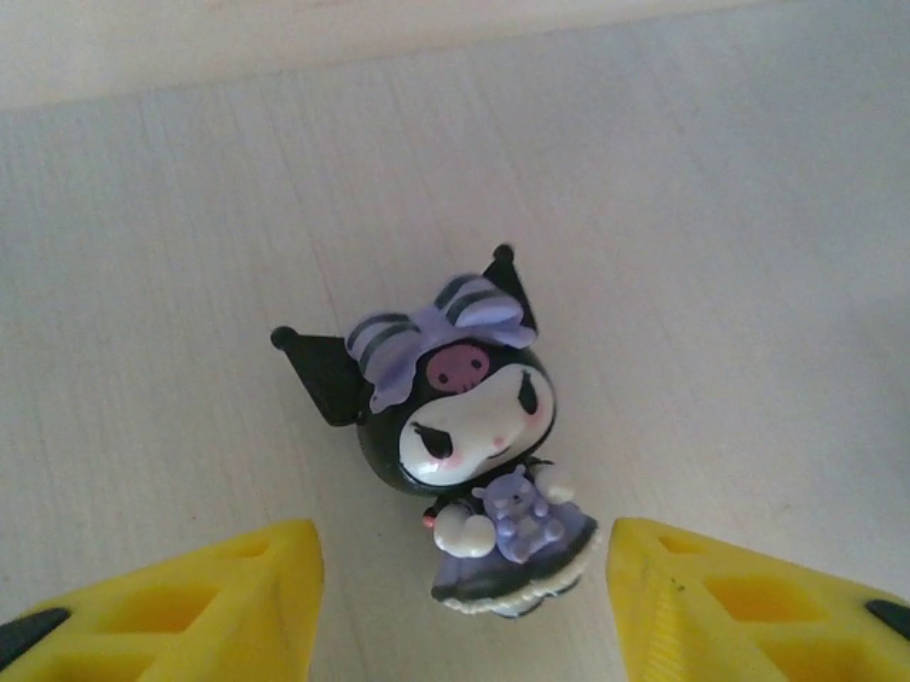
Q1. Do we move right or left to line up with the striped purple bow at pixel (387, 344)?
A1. left

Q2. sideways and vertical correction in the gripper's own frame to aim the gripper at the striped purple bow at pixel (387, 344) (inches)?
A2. left 0.6 / up 1.1

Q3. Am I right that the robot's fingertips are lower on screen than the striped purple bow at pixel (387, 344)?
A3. yes

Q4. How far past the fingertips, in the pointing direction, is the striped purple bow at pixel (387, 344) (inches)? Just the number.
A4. 0.9

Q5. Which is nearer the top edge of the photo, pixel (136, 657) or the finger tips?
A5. the finger tips

